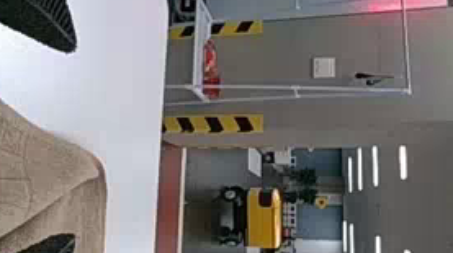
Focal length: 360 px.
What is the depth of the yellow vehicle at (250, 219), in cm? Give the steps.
Actual size ≈ 72.5 cm
Endpoints: (249, 245), (252, 187)
Size in pixels = √((252 - 249)² + (245 - 187)²) = 58 px
Depth = focal length · actual size / size in pixels = 360 · 72.5 / 58 = 450.0 cm
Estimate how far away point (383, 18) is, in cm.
208.7
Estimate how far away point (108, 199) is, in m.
0.454
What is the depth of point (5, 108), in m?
0.286
